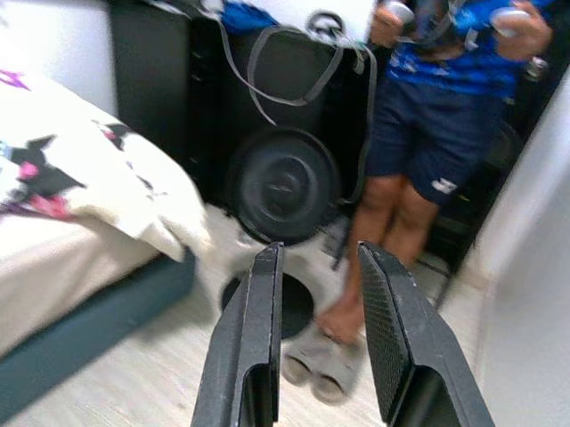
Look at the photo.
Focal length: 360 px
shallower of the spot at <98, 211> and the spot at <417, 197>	the spot at <98, 211>
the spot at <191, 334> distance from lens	42.8 inches
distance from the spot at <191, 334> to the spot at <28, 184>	24.1 inches
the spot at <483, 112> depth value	37.0 inches
